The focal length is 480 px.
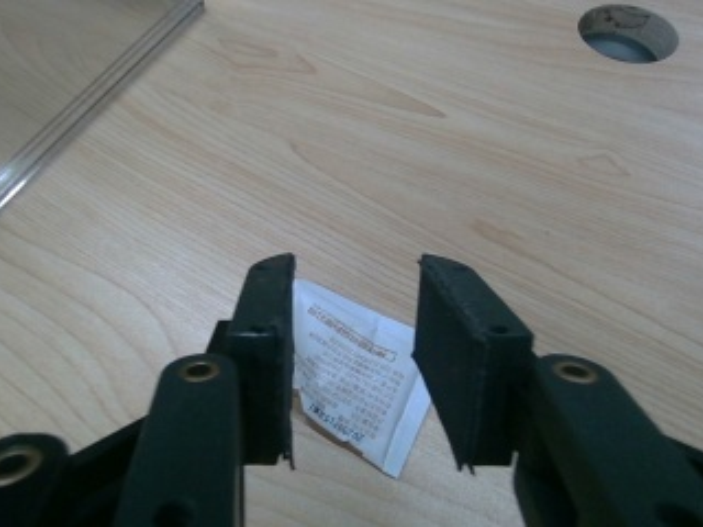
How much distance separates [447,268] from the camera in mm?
98

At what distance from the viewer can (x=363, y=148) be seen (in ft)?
0.730

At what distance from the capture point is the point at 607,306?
0.186 metres

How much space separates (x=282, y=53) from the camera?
0.255m

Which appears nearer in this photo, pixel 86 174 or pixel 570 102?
pixel 86 174

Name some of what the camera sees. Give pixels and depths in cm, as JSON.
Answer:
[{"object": "single white sachet", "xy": [356, 387], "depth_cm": 16.8}]

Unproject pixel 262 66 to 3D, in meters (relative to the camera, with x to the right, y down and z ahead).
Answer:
(-0.047, -0.104, 0.250)

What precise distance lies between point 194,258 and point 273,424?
0.129m

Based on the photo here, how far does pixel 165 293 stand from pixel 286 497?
88 millimetres

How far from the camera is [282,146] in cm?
22.2

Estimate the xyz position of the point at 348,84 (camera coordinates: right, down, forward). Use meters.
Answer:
(-0.002, -0.091, 0.243)

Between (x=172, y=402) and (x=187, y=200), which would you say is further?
(x=187, y=200)

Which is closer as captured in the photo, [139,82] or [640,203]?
[640,203]

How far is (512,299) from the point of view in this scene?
7.33 inches

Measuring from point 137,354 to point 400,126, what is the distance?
0.506 ft

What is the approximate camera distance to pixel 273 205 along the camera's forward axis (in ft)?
0.675

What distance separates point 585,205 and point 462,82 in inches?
3.44

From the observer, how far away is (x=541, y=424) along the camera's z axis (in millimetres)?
68
